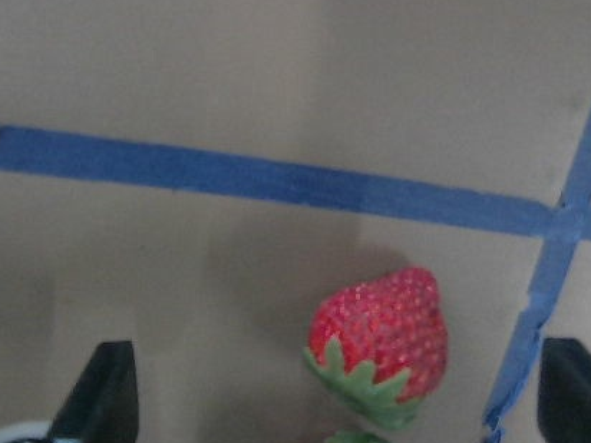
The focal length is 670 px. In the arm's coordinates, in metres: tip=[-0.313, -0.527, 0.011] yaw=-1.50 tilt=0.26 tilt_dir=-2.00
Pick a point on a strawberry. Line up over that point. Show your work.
Strawberry: pixel (376, 350)
Where the gripper would land: (335, 360)
Error right in the image ≈ 0.005 m
Error up in the image ≈ 0.013 m
Image right, in the arm's axes = (cos(yaw), sin(yaw)) = (cos(-1.50), sin(-1.50)) = (0.071, -0.997)
Image up, in the arm's axes = (-sin(yaw), cos(yaw)) = (0.997, 0.071)
Move = error right × image right + error up × image up = 0.005 × (0.071, -0.997) + 0.013 × (0.997, 0.071) = (0.013, -0.004) m
Target = tip + move = (-0.313, -0.527) + (0.013, -0.004) = (-0.300, -0.531) m
Length of the move = √(0.013² + (-0.004)²) = 0.014 m
Lined up before moving (within 0.02 m)? 0.014 < 0.02, so yes
